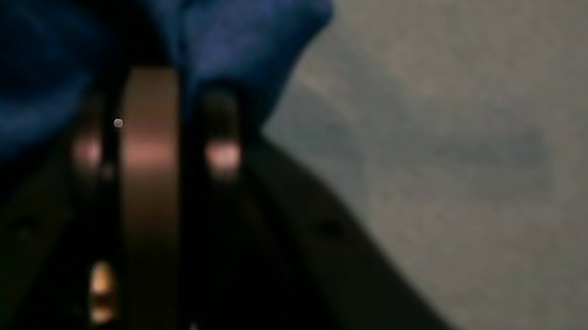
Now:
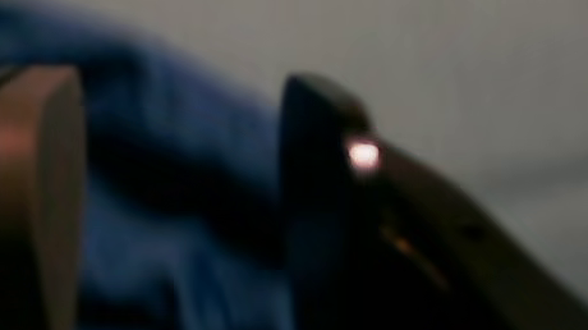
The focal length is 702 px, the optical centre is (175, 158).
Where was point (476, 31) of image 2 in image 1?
out of view
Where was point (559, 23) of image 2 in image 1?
out of view
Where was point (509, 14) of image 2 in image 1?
out of view
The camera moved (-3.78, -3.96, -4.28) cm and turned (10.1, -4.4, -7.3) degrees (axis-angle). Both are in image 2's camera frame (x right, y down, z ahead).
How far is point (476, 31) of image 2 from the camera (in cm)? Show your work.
Match in image 1: out of view, so can't triangulate
Depth ≈ 20.2 cm
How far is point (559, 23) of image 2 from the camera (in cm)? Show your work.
Match in image 1: out of view, so can't triangulate
Depth ≈ 19.9 cm
